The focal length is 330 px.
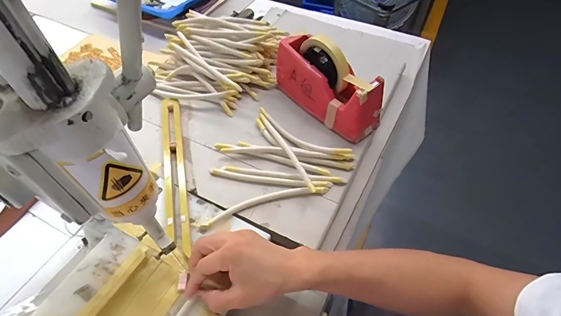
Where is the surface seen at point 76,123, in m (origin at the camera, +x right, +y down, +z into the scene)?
(-0.133, -0.022, 0.211)

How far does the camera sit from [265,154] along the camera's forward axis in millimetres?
515

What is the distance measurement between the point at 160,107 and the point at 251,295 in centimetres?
37.7

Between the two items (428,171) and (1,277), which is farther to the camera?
(428,171)

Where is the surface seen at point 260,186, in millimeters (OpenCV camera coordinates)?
(-31, 44, 490)

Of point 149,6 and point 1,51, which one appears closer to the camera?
point 1,51

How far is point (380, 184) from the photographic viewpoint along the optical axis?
113.1 cm

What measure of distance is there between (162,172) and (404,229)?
0.99 meters

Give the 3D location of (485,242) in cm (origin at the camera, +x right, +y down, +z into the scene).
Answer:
(69.5, 28.5, 110.1)

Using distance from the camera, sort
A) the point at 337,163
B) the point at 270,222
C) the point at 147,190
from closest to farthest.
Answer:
the point at 147,190 → the point at 270,222 → the point at 337,163

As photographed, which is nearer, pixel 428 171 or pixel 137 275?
pixel 137 275

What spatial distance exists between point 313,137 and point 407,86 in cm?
26.0

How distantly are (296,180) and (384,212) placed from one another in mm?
834

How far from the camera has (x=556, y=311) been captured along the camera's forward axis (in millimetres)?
288

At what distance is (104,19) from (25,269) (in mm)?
658

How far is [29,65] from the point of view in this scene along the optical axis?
0.19 meters

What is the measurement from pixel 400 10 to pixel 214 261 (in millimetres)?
1631

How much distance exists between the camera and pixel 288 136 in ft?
1.76

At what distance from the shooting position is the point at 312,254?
0.41m

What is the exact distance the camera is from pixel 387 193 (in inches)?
45.38

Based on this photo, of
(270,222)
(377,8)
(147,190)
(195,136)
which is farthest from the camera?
(377,8)

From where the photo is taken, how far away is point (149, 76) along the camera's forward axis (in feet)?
1.06

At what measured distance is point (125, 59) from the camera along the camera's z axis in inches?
11.36
